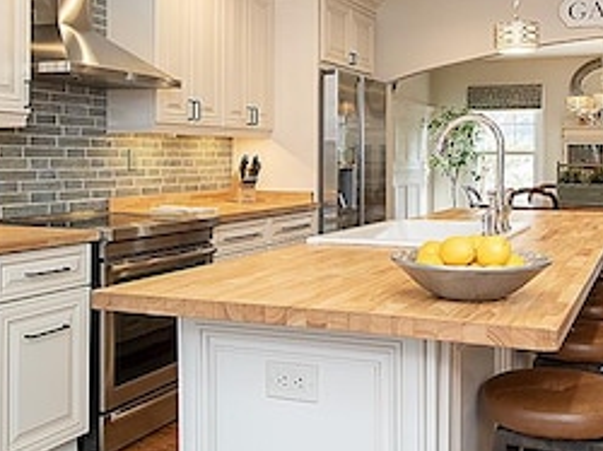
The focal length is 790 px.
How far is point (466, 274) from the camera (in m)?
1.640
